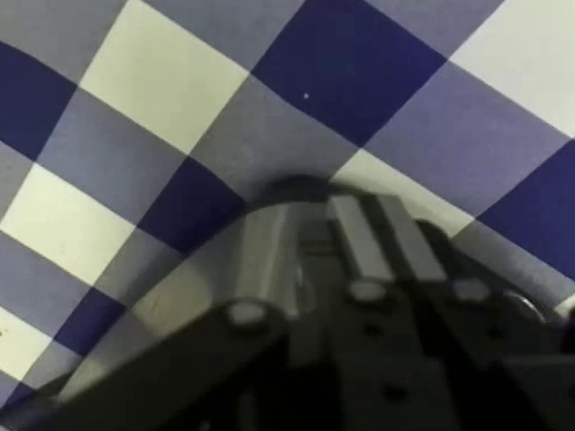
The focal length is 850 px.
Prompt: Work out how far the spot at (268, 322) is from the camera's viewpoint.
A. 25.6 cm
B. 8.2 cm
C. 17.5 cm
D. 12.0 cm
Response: D. 12.0 cm

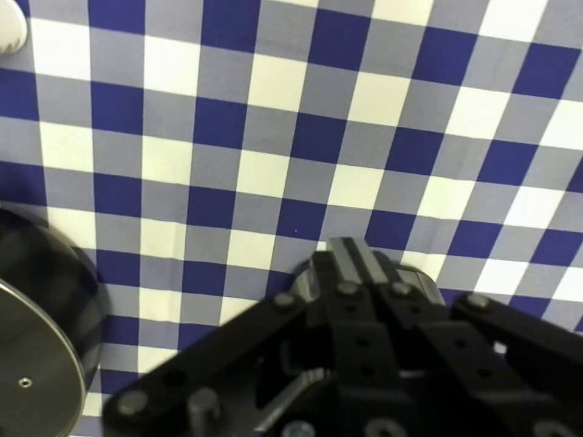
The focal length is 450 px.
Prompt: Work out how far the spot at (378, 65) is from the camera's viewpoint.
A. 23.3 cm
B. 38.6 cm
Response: B. 38.6 cm

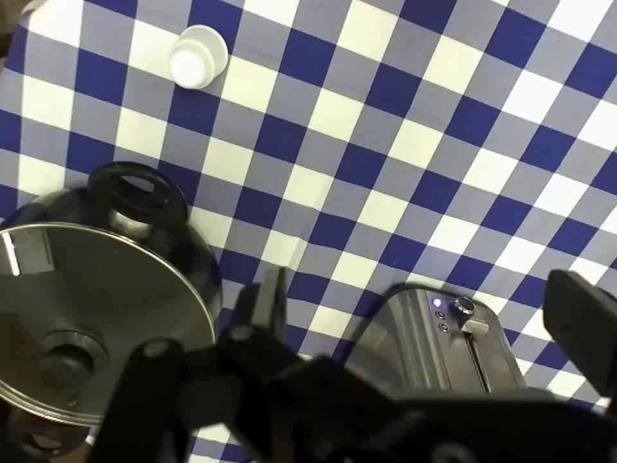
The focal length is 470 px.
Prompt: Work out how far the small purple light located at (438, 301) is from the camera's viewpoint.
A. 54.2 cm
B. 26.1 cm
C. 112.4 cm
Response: A. 54.2 cm

